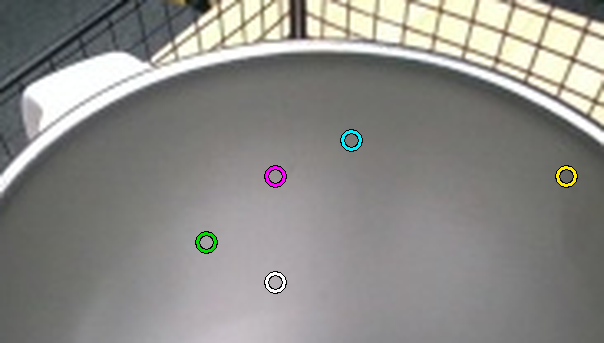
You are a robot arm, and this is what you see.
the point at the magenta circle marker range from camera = 10.8 cm.
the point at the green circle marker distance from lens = 10.9 cm.
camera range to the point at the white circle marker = 11.6 cm.
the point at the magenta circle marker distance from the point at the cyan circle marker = 1.3 cm.
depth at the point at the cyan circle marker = 10.6 cm.
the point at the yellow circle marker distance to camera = 9.5 cm.
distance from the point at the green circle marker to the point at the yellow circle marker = 5.2 cm.
